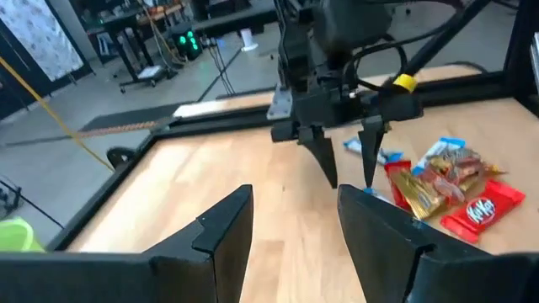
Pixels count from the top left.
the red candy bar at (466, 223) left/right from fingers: right 8.0 in
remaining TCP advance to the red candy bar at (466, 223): 6.1 in
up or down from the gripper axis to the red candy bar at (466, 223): down
